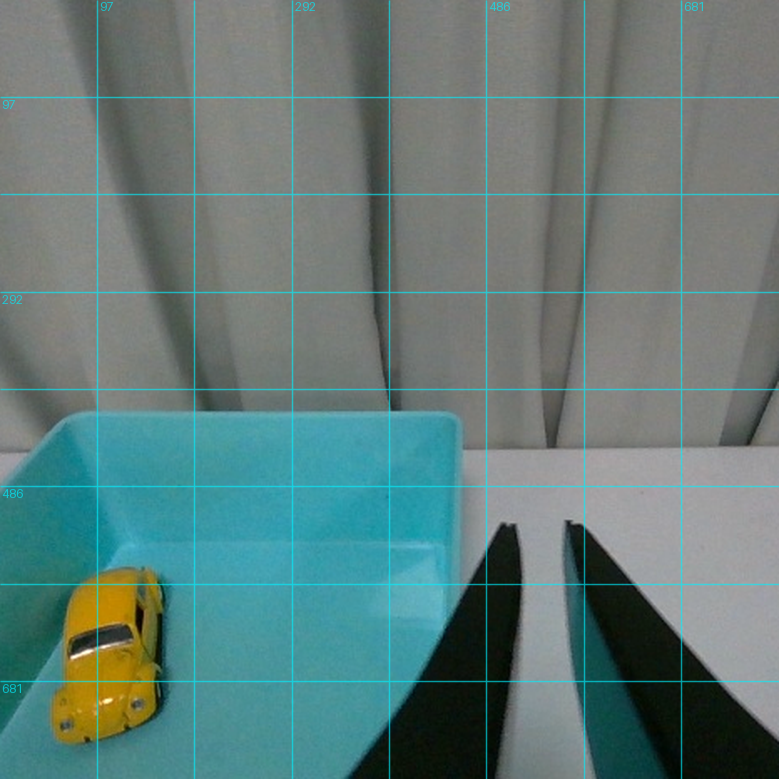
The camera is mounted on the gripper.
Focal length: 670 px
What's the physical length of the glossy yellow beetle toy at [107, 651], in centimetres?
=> 8.9 cm.
